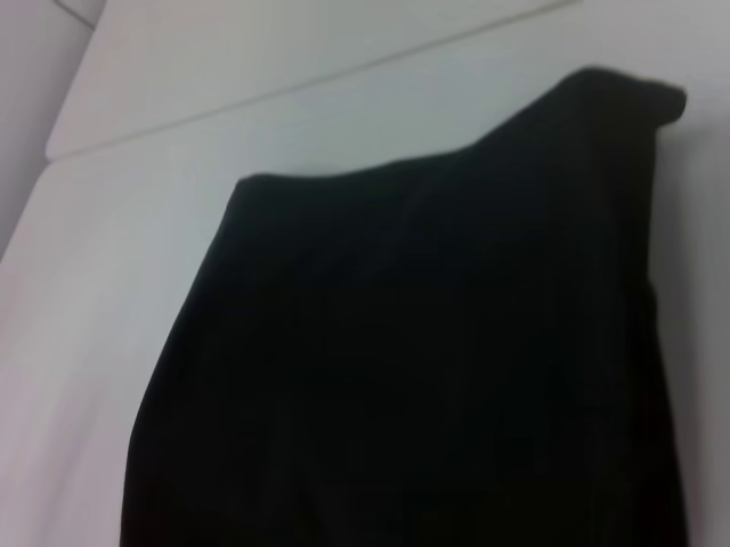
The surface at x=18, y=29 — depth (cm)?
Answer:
78.4 centimetres
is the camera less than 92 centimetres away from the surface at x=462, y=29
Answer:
yep
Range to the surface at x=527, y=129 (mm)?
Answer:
309 millimetres
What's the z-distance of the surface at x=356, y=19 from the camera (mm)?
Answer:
456 millimetres
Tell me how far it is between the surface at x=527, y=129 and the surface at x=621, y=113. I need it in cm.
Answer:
4.1 centimetres
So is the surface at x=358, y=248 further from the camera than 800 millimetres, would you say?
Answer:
nope
